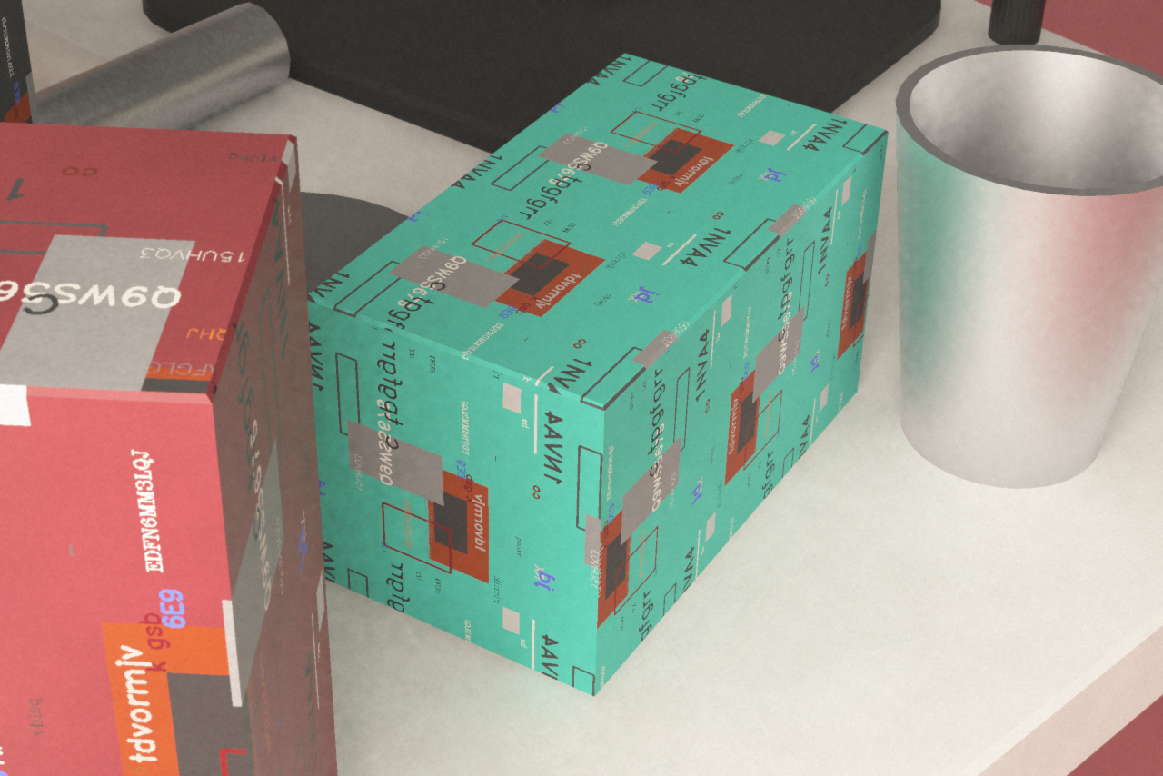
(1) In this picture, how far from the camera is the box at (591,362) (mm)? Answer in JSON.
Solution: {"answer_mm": 404}
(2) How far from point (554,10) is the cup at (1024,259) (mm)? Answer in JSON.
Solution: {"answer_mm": 260}
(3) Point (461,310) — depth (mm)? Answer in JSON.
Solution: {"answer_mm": 418}
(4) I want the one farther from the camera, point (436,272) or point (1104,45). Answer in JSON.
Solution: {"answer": "point (1104,45)"}
